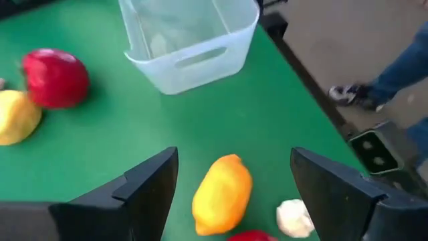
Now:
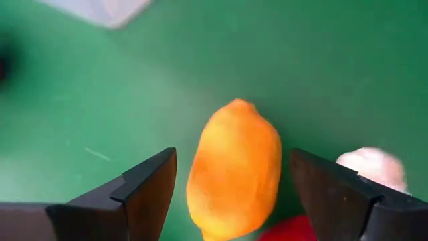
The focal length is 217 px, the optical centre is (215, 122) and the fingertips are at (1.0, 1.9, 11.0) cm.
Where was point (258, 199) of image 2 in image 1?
[236, 205]
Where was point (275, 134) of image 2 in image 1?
[250, 176]
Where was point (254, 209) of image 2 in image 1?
[233, 211]
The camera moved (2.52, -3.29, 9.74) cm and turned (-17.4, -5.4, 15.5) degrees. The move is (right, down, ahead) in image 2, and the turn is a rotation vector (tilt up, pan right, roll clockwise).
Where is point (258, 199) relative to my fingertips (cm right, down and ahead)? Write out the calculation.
Same point in image 1: (236, 205)
Lens distortion: small
Without the rotation = (236, 205) rotated by (17.4, 5.4, -15.5) degrees = (267, 126)
Disparity in y = 126 - 199 = -73 px
Pixels from centre = 126 - 122 = 4 px
Depth = (focal length × move down - pixels from centre × move ahead) / disparity = (217 × (-3.29) - 4 × 9.74) / (-73) = (-713.93 - 38.96) / (-73) = -752.89 / (-73) = 10.3 cm
Right of the camera = (x - centre x) × depth / focal length = (258 - 215) × 10.3 / 217 = 2.0 cm
Down from the camera = (y - centre y) × depth / focal length = (199 - 122) × 10.3 / 217 = 3.7 cm
Offset = (right, down, depth) - fingertips = (2.0, 3.7, 10.3) - (1.0, 1.9, 11.0) = (1.0, 1.8, -0.7) cm
Between the fingers? maybe
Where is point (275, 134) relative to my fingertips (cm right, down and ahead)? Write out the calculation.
Same point in image 1: (250, 176)
Lens distortion: small
Without the rotation = (250, 176) rotated by (17.4, 5.4, -15.5) degrees = (275, 96)
Disparity in y = 96 - 134 = -38 px
Pixels from centre = 96 - 122 = -26 px
Depth = (focal length × move down - pixels from centre × move ahead) / disparity = (217 × (-3.29) - (-26) × 9.74) / (-38) = (-713.93 - (-253.24)) / (-38) = -460.69 / (-38) = 12.1 cm
Right of the camera = (x - centre x) × depth / focal length = (275 - 215) × 12.1 / 217 = 3.3 cm
Down from the camera = (y - centre y) × depth / focal length = (134 - 122) × 12.1 / 217 = 0.7 cm
Offset = (right, down, depth) - fingertips = (3.3, 0.7, 12.1) - (1.0, 1.9, 11.0) = (2.3, -1.2, 1.1) cm
Between the fingers? no
